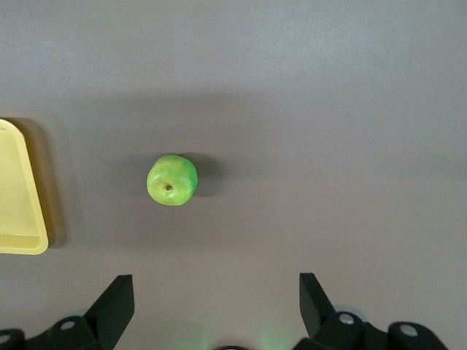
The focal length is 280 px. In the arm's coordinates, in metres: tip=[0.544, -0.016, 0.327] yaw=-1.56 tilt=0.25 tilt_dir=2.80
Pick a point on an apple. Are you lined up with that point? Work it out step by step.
Apple: pixel (172, 176)
Where the gripper would land: (243, 144)
Error right in the image ≈ -0.103 m
Error up in the image ≈ -0.034 m
Image right, in the arm's axes = (cos(yaw), sin(yaw)) = (cos(-1.56), sin(-1.56)) = (0.011, -1.000)
Image up, in the arm's axes = (-sin(yaw), cos(yaw)) = (1.000, 0.011)
Move = error right × image right + error up × image up = -0.103 × (0.011, -1.000) + (-0.034) × (1.000, 0.011) = (-0.035, 0.103) m
Target = tip + move = (0.544, -0.016) + (-0.035, 0.103) = (0.509, 0.087) m
Distance to move = √((-0.035)² + 0.103²) = 0.109 m
Lined up (within 0.02 m)? 0.109 ≥ 0.02, so no
